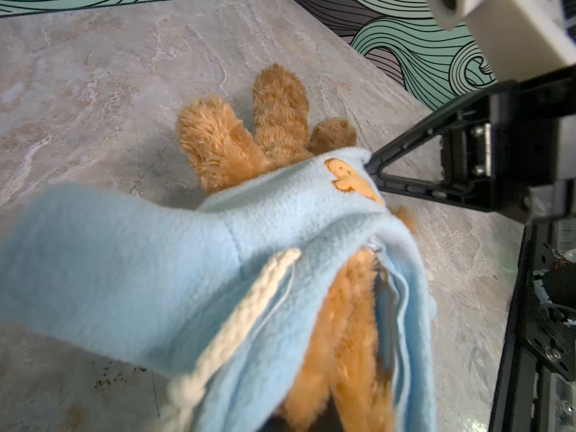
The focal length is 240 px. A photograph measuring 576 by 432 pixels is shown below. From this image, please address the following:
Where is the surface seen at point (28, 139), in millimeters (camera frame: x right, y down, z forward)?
(-260, -72, 250)

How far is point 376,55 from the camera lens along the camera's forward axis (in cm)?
61.3

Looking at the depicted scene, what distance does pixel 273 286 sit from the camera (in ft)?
0.202

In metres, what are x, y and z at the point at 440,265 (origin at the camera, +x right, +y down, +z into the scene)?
(0.204, 0.062, 0.317)

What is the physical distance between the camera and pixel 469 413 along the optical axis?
0.767ft

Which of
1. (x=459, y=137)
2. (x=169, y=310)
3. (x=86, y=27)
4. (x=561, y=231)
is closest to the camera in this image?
(x=169, y=310)

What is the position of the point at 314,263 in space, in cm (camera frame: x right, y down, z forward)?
(0.8, 1.3, 7.0)

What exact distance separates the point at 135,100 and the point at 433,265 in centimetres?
43.1

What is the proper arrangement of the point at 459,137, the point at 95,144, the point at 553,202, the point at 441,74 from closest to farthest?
the point at 553,202
the point at 459,137
the point at 95,144
the point at 441,74

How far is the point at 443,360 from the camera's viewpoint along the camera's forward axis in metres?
0.253

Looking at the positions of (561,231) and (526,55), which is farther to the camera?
(561,231)

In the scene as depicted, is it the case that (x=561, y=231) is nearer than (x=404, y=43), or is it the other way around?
(x=561, y=231)

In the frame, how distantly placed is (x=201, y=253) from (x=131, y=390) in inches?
7.18

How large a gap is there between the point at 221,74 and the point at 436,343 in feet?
1.467

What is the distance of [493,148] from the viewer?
131 millimetres

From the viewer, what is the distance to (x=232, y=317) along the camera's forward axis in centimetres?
5.7

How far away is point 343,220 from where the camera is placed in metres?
0.091

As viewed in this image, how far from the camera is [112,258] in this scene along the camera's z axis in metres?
0.057

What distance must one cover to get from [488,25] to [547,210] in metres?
0.101

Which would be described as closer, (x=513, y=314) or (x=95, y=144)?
(x=95, y=144)

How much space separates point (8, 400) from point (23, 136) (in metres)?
0.224

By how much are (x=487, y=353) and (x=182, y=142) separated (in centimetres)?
37.8

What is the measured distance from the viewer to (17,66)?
289 mm
